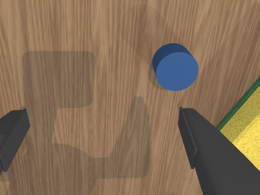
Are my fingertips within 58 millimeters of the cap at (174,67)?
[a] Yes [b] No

[b]

